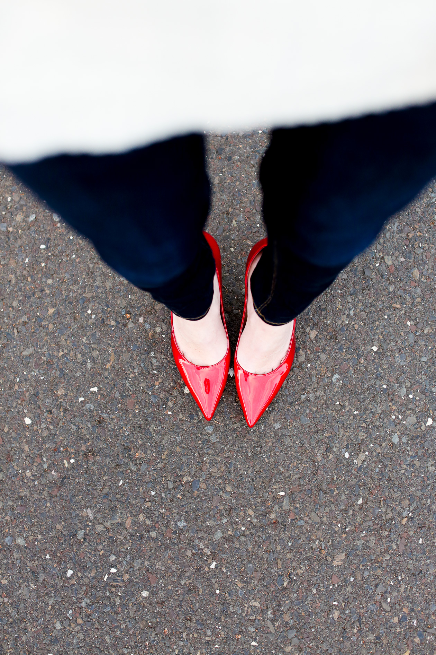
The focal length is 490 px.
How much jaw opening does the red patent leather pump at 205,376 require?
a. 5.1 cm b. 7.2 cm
b

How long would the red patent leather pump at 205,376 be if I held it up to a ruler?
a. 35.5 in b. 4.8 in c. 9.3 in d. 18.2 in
c

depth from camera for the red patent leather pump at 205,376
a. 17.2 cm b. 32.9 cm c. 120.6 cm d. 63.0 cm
d

